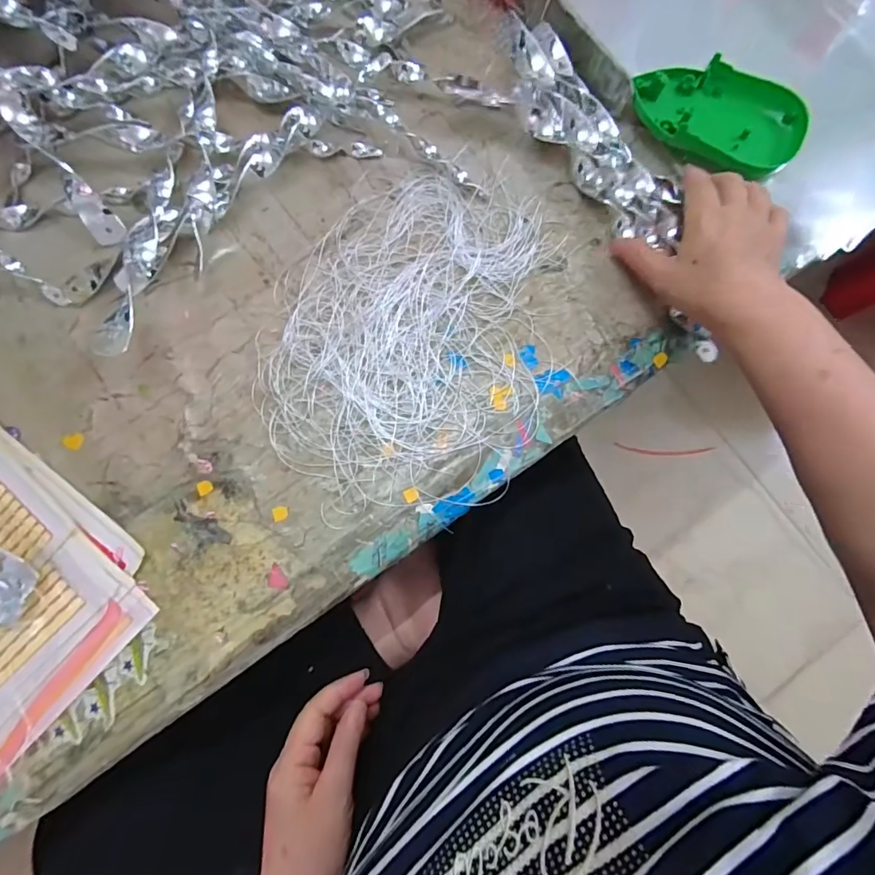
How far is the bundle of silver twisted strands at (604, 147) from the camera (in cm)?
40.2
